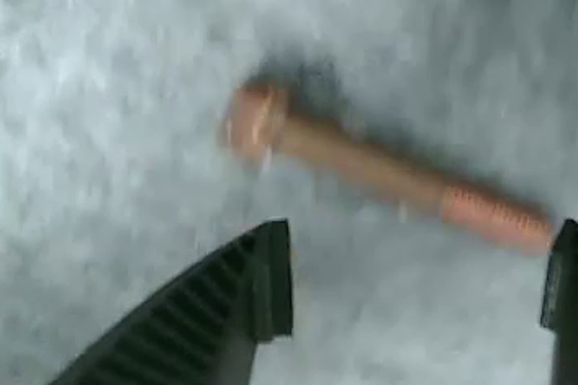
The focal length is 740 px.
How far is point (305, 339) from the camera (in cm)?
19.6
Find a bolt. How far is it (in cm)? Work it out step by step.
Position in the image: (379, 169)
Edge pixels: (227, 109), (552, 218)
Span in pixels = √((552 − 227)² + (218 − 109)²) = 343 px
Actual span ≈ 7.5 cm
Distance from the camera = focal length × actual span ÷ span in pixels = 740 × 7.5 ÷ 343 = 16.2 cm
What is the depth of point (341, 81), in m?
0.152
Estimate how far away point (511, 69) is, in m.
0.145
